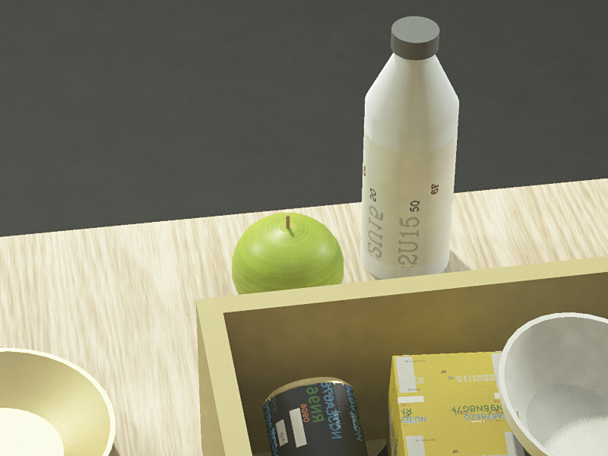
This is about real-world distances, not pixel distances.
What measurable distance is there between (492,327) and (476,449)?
120mm

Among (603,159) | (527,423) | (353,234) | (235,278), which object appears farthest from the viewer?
(603,159)

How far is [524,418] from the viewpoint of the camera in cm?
111.3

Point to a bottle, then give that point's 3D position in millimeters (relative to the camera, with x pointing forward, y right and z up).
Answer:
(409, 158), at (1288, 67, 44)

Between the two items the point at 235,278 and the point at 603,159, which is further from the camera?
the point at 603,159

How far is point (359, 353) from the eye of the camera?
1189 millimetres

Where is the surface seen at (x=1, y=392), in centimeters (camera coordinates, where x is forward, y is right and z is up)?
(126.0, -18.9, -10.2)

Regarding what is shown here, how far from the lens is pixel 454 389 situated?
1.119 m

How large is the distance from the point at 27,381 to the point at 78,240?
156 mm

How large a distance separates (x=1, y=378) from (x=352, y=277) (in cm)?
25.0

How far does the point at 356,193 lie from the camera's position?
242.7 centimetres

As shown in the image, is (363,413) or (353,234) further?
(353,234)

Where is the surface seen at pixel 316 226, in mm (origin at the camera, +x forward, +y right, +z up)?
(1302, 8, 1)

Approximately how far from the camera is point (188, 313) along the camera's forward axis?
4.368 ft

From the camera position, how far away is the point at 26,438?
48.65 inches

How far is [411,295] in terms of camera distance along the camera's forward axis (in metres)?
1.167

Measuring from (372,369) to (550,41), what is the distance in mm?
1545

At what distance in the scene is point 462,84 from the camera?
2603 mm
